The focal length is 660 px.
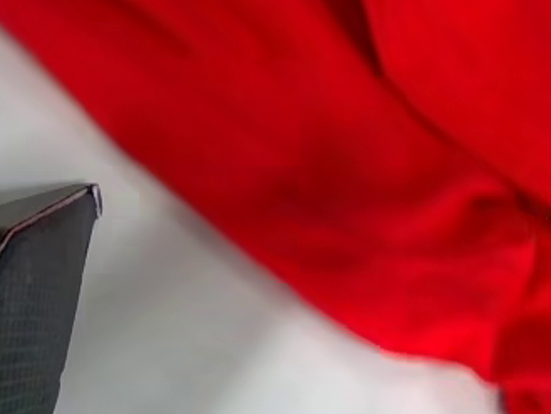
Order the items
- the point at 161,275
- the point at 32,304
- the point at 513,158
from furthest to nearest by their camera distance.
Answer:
the point at 513,158 > the point at 161,275 > the point at 32,304

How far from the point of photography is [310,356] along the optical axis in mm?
134

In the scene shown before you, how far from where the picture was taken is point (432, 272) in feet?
0.464

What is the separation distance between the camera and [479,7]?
156 millimetres

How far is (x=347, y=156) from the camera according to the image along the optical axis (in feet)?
0.433

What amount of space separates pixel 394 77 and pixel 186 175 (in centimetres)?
5.4

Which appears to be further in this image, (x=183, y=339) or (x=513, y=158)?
(x=513, y=158)

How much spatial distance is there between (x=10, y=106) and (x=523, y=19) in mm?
129

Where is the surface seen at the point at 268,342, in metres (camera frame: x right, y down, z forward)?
(-0.001, 0.025, 0.128)

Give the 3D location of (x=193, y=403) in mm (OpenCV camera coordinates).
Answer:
(-14, 33, 116)

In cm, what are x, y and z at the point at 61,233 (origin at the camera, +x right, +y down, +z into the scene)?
(-2.8, 0.3, 8.6)

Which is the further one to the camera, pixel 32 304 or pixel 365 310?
pixel 365 310

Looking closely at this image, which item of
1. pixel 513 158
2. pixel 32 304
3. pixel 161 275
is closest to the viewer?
pixel 32 304

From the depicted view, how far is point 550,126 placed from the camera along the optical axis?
0.166 meters

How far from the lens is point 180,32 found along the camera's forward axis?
0.108 metres

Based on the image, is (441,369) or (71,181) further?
(441,369)

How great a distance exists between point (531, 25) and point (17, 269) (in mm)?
146

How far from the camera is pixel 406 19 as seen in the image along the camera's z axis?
0.139 meters

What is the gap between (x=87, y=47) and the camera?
0.101m

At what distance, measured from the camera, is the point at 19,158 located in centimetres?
10.2

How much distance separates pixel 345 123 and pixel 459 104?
37 mm

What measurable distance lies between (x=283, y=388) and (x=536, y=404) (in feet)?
0.257

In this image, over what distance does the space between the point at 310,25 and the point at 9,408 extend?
0.083 metres
